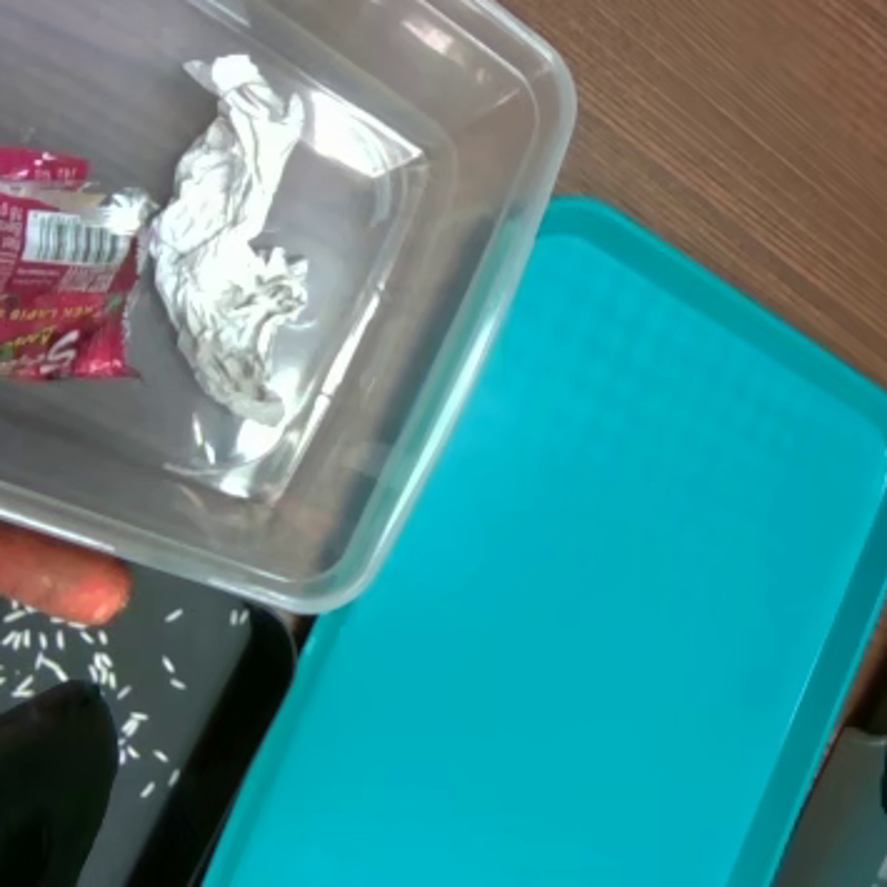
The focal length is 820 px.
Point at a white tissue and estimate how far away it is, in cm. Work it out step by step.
Pixel: (231, 286)
Edges: (229, 58), (229, 408)
Size in the image = 408 - 58 = 350 px
Actual size: about 11.8 cm
Distance = focal length * actual size / size in the image = 820 * 11.8 / 350 = 27.6 cm
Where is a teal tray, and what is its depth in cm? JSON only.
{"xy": [558, 720], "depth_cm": 39.3}
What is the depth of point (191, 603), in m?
0.315
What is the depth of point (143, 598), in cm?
30.7
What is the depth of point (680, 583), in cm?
41.5
